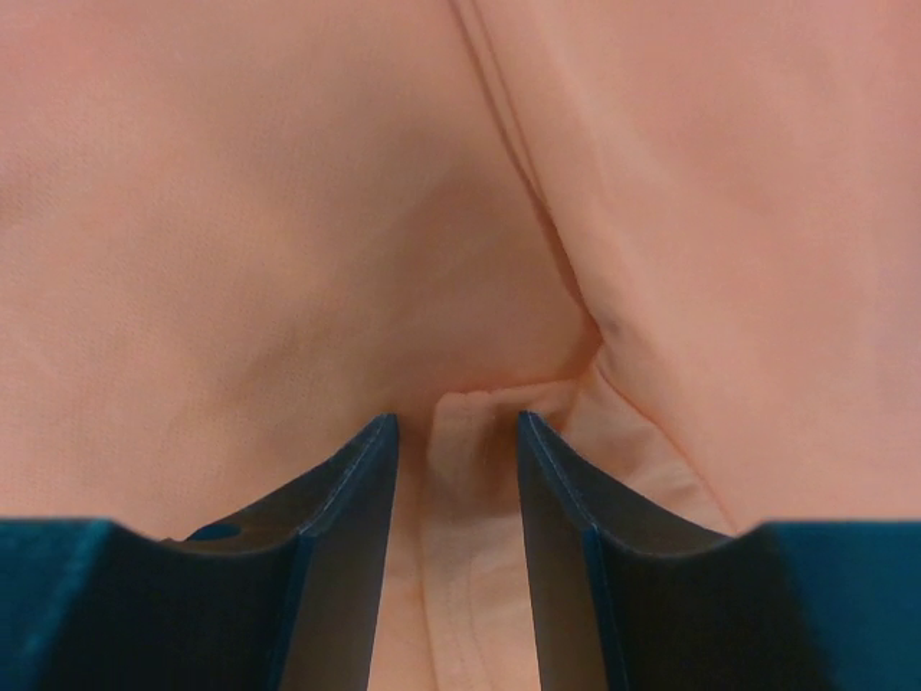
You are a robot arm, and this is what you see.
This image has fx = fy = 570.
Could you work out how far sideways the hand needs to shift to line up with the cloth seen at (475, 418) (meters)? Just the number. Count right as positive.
0.005

